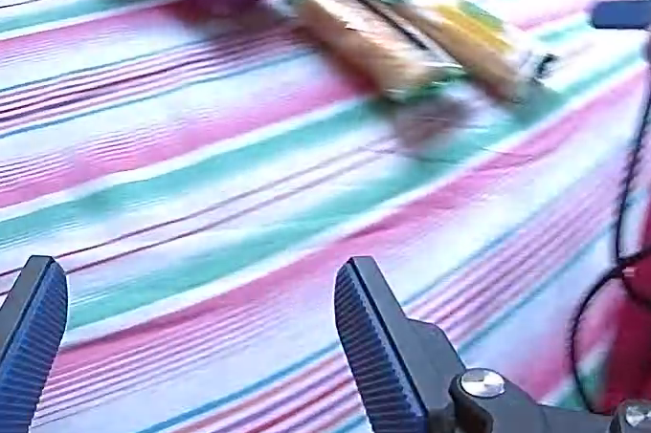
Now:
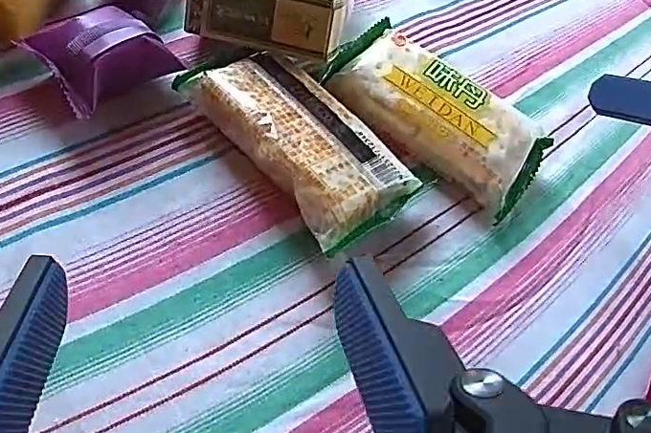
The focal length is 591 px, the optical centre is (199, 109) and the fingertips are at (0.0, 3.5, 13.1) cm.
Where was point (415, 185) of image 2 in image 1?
[459, 71]
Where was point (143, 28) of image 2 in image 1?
out of view
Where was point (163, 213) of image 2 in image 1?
[279, 82]
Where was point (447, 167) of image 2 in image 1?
[477, 67]
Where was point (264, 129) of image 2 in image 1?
[350, 24]
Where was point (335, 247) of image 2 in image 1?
[404, 100]
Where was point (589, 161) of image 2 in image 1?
[584, 83]
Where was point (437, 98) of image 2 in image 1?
[469, 23]
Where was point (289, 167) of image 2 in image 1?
[370, 47]
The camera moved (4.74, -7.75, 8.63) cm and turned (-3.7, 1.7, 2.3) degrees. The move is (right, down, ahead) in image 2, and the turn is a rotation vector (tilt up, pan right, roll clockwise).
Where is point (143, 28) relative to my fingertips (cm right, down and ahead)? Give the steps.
In image 1: out of view, so can't triangulate
Depth by eye ≈ 25.3 cm
Right of the camera = (x - centre x) · depth / focal length = (143 - 199) · 25.3 / 591 = -2.4 cm
Down from the camera = (y - centre y) · depth / focal length = (28 - 109) · 25.3 / 591 = -3.5 cm
From the fingertips = (right, down, depth) - fingertips = (-2.4, -3.5, 25.3) - (0.0, 3.5, 13.1) = (-2.4, -7.0, 12.2) cm
If I closed now, would that point be between the fingertips? no
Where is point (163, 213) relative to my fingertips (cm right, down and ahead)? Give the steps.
In image 1: (279, 82)
Lens distortion: small
Without the rotation = (279, 82) rotated by (3.7, -1.7, -2.3) degrees = (260, 41)
Disparity in y = 41 - 213 = -172 px
Pixels from centre = 41 - 109 = -68 px
Depth = (focal length · move down - pixels from centre · move ahead) / disparity = (591 · (-7.75) - (-68) · 8.63) / (-172) = (-4580.25 - (-586.84)) / (-172) = -3993.41 / (-172) = 23.2 cm
Right of the camera = (x - centre x) · depth / focal length = (163 - 199) · 23.2 / 591 = -1.4 cm
Down from the camera = (y - centre y) · depth / focal length = (213 - 109) · 23.2 / 591 = 4.1 cm
From the fingertips = (right, down, depth) - fingertips = (-1.4, 4.1, 23.2) - (0.0, 3.5, 13.1) = (-1.4, 0.6, 10.1) cm
If I closed now, would that point be between the fingertips? no
